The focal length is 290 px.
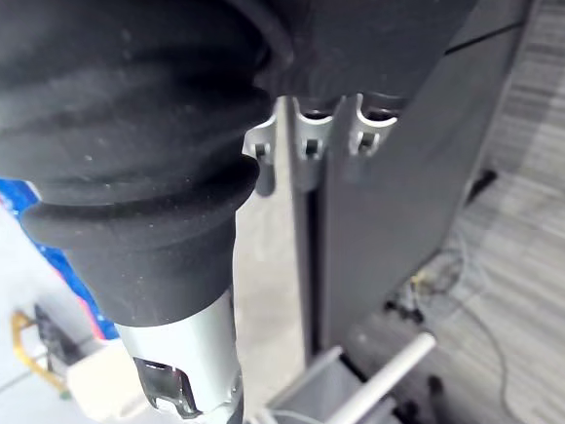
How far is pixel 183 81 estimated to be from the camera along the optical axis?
0.048m

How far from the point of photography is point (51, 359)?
0.584 metres

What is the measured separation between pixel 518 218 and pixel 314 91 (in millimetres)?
763

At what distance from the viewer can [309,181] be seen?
16.5 cm

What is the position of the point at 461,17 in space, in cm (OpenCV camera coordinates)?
(4.2, -4.6, 7.0)

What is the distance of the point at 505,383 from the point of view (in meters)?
0.882

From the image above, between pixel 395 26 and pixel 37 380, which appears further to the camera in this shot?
pixel 37 380

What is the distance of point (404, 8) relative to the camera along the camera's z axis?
2.59 inches

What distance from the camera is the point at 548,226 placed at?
0.603m

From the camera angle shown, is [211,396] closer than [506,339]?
Yes

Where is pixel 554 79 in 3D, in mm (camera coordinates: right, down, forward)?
(461, -224, 495)

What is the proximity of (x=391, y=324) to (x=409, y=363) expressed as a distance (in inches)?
9.48

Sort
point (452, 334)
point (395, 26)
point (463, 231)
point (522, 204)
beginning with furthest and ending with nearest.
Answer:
point (452, 334), point (463, 231), point (522, 204), point (395, 26)

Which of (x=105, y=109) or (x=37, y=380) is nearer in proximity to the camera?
(x=105, y=109)

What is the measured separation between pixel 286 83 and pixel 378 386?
3.650 feet

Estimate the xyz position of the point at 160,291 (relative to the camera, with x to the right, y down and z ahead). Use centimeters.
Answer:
(-2.6, 1.7, 6.1)

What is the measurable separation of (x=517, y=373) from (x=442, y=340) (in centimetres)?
23.0

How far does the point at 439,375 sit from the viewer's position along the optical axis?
44.31 inches

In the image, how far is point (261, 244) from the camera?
0.746 ft

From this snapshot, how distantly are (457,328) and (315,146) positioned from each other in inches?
41.84

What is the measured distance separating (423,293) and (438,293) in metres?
0.062

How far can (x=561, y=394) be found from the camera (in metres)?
0.744

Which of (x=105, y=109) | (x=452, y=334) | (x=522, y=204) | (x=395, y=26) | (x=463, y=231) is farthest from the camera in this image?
(x=452, y=334)
